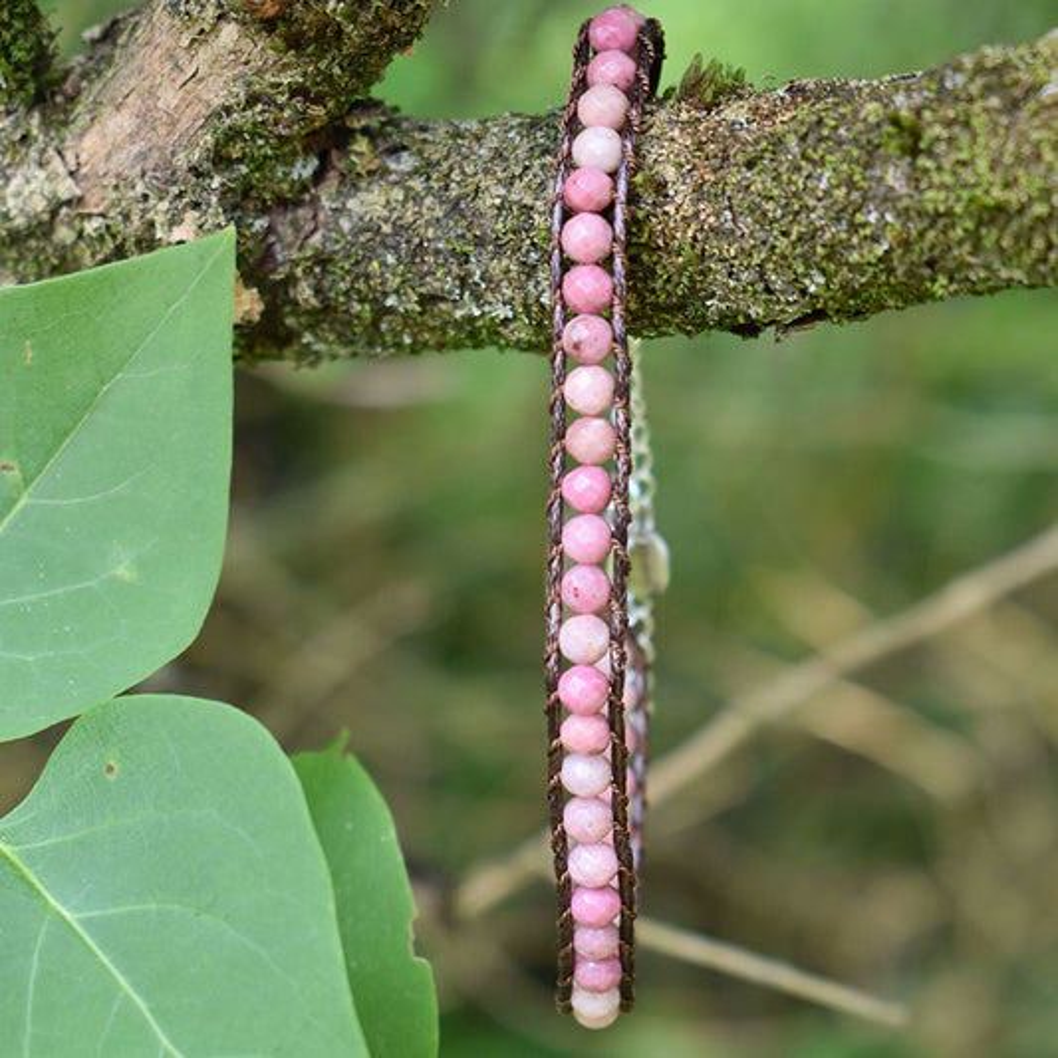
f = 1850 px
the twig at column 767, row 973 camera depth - 19.1 cm.
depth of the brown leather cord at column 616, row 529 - 15.0 cm.
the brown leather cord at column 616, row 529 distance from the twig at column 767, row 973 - 6.4 cm.
